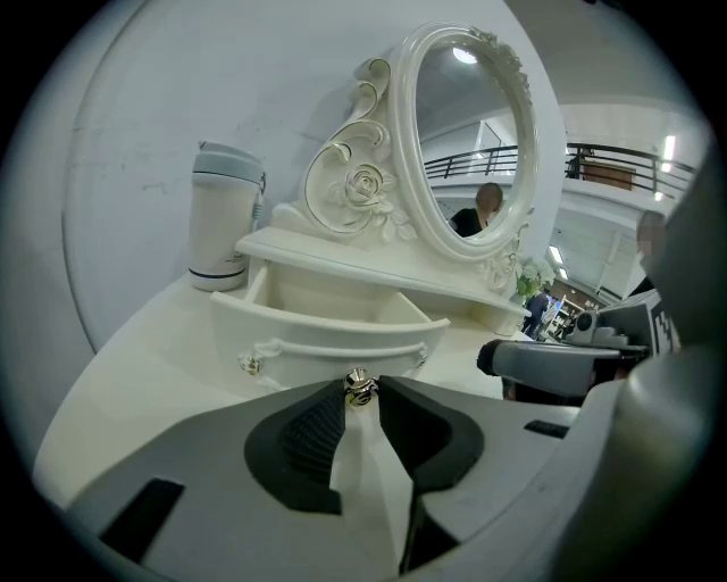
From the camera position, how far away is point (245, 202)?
0.17 meters

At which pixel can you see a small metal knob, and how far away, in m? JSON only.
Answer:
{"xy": [360, 388], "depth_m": 0.102}

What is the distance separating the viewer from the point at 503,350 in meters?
0.09

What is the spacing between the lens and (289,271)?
0.16 m

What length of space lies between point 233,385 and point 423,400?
142 millimetres

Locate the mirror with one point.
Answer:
[471, 138]

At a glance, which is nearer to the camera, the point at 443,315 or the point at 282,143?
the point at 282,143

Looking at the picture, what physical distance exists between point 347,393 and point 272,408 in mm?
51

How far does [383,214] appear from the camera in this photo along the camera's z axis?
0.909 ft

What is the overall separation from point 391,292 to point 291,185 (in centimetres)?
24.4

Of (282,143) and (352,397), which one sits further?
(282,143)

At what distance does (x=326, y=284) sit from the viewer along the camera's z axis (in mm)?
176

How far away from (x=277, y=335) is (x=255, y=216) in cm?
20.5

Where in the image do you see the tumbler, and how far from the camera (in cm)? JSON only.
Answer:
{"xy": [222, 217], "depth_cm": 15.6}

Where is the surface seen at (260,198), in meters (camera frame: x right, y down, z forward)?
(-0.146, -0.131, 0.203)

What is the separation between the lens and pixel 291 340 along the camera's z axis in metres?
0.09

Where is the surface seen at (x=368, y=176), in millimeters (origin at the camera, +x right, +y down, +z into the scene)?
(7, -169, 226)

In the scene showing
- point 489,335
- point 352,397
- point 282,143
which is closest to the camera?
point 352,397

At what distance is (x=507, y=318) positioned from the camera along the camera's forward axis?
0.38m

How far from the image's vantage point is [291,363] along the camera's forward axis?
9.7 centimetres
